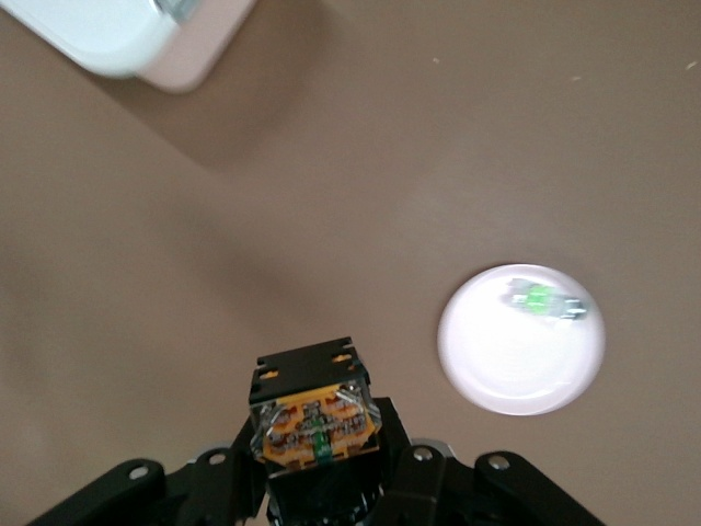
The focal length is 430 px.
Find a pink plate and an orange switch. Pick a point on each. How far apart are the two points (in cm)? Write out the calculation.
Pink plate: at (515, 355), depth ≈ 52.4 cm
Orange switch: at (314, 419), depth ≈ 12.1 cm
Difference across the image ≈ 22.3 cm
Depth difference = 52.4 − 12.1 = 40.3 cm
Straight-line distance = √(difference across the image² + depth difference²) = √(22.3² + 40.3²) = 46.1 cm
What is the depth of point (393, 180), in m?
0.526
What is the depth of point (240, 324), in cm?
55.3
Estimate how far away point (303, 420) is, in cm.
12.1
